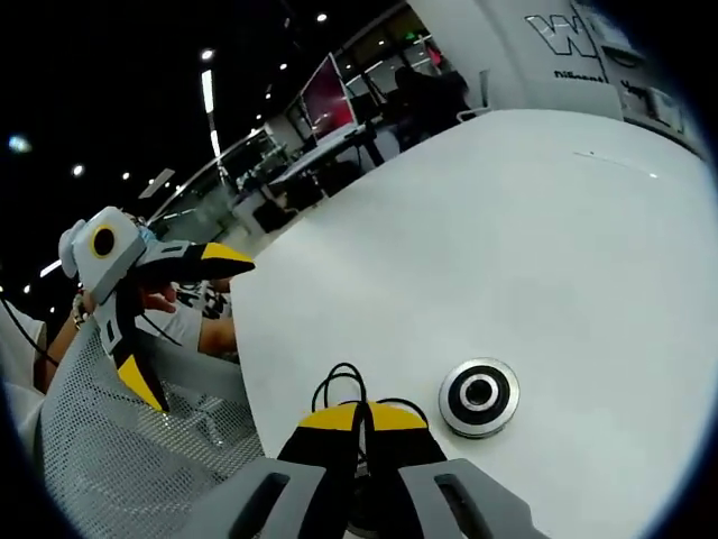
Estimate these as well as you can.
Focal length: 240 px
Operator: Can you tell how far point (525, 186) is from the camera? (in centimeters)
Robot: About 22.9 cm.
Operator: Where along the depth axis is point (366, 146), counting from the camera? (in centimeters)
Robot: About 65.1 cm.
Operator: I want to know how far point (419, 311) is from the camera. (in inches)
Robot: About 7.0 in.
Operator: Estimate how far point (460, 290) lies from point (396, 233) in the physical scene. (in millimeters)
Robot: About 129 mm.
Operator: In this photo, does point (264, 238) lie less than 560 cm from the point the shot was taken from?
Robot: Yes.
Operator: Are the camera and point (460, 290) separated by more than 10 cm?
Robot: Yes.
